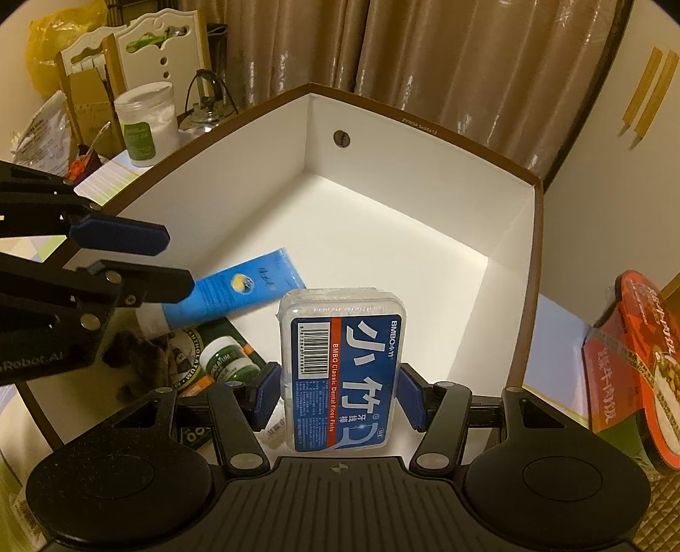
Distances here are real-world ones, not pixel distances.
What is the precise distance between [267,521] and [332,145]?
1.090 feet

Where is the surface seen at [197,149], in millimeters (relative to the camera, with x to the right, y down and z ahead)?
(-104, -104, 197)

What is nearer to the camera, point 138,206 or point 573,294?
point 138,206

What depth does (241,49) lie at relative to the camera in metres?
1.024

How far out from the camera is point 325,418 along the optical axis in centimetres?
12.7

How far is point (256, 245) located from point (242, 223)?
0.030m

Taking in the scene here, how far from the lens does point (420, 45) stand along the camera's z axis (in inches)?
31.05

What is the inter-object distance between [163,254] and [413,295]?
0.212 metres

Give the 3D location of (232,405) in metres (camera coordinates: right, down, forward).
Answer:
(-0.030, 0.031, 0.080)

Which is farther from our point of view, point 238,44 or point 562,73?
point 238,44

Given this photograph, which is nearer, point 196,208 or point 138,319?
point 138,319

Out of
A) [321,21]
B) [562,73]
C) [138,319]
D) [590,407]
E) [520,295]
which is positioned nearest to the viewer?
[520,295]

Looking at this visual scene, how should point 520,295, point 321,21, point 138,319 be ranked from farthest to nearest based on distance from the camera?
point 321,21, point 138,319, point 520,295

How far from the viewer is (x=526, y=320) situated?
5.67 inches

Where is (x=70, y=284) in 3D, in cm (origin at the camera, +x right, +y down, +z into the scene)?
(-8.9, -0.3, 7.6)

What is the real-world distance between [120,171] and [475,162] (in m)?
0.432

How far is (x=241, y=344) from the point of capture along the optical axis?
22.9 centimetres

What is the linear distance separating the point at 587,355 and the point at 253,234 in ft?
1.177

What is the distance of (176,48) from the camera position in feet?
2.142

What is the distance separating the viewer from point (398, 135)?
26.4cm

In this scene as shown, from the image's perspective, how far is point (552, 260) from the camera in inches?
26.77

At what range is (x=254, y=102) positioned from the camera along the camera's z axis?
1205 millimetres

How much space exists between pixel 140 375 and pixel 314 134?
0.926ft
